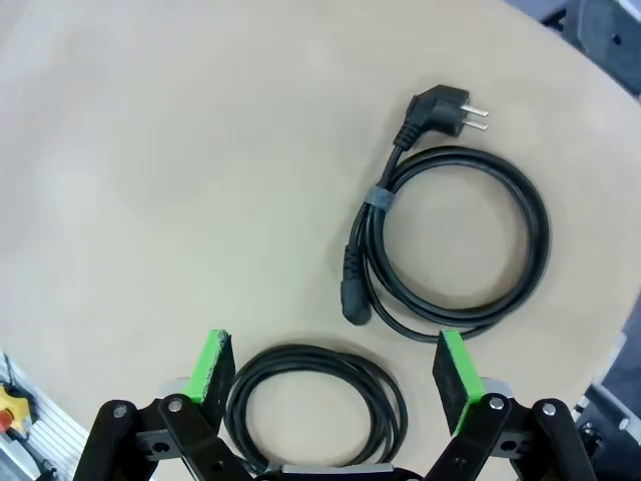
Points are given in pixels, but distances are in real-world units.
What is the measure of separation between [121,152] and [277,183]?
0.15m

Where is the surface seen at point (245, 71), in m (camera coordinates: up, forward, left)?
(0.143, 0.267, 0.062)

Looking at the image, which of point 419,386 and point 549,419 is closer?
point 549,419

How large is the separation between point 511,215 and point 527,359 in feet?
0.41

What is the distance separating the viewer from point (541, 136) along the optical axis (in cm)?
24.6

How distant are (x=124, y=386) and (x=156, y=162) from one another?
223 millimetres

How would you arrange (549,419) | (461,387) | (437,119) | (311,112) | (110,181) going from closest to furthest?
1. (549,419)
2. (461,387)
3. (437,119)
4. (311,112)
5. (110,181)

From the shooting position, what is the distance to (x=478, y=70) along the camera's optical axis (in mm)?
246

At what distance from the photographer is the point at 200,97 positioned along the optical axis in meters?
0.27

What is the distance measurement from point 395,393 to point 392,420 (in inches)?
1.06

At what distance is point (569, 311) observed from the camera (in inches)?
10.17

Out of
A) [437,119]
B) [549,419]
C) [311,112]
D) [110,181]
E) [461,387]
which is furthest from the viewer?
[110,181]

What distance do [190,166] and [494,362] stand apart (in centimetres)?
29.9

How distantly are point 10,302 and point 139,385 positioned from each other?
215 millimetres

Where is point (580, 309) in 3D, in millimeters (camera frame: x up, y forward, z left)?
(-53, 257, -224)

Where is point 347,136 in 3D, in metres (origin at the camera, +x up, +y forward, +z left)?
(0.084, 0.264, -0.018)

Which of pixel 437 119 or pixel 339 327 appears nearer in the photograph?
pixel 437 119

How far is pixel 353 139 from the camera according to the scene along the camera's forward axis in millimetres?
264

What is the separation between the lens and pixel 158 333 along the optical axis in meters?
0.30

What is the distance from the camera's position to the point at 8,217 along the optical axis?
31.3 cm

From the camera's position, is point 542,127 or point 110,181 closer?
point 542,127

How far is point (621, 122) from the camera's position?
23.3 cm

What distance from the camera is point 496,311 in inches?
10.01
